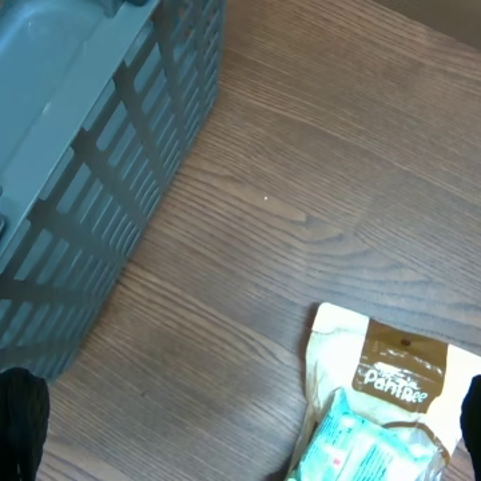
40 centimetres forward along the gripper axis — would that still leave it short of the beige snack pouch at pixel (389, 376)? Answer yes or no.
no
The grey plastic basket at pixel (15, 111): nearer than 60 centimetres to the end effector's fingertips? Answer yes or no.
yes
